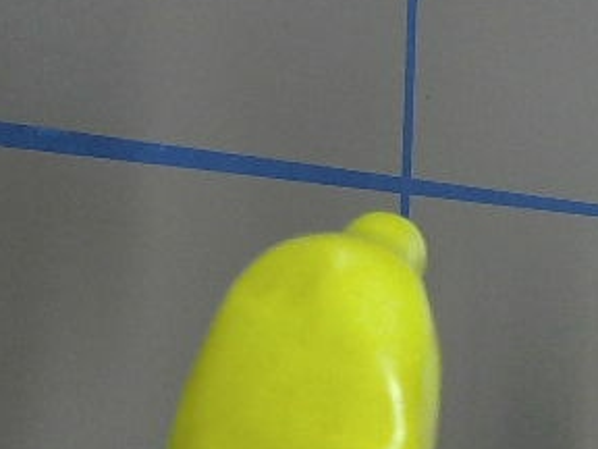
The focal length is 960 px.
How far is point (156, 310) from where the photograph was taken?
0.44m

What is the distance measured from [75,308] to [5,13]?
0.419 feet

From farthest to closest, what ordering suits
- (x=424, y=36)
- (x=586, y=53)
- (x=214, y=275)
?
(x=586, y=53) → (x=424, y=36) → (x=214, y=275)

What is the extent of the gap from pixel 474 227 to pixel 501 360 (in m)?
0.10

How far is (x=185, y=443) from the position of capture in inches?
5.71

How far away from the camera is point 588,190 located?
2.595 ft

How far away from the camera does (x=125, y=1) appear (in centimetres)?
42.1

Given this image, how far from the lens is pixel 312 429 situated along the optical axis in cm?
13.8

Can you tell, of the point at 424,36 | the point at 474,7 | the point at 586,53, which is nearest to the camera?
the point at 424,36

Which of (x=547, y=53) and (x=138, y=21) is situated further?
(x=547, y=53)

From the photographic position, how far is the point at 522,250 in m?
0.71

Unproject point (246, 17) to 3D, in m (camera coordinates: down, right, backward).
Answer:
(-0.105, -0.026, -0.483)

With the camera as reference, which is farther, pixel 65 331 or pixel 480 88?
pixel 480 88

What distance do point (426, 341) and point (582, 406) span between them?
66.5cm

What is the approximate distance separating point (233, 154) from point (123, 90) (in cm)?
7.7

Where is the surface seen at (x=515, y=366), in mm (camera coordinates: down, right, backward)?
(97, 148, -703)

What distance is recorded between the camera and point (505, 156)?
689 millimetres

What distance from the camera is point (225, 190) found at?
475 millimetres

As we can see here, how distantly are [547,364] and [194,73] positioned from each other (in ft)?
1.32

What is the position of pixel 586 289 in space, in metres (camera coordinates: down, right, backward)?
(0.049, 0.221, -0.789)

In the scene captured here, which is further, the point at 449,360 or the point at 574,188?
the point at 574,188

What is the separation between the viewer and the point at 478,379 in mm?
664

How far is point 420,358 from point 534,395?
1.961 feet
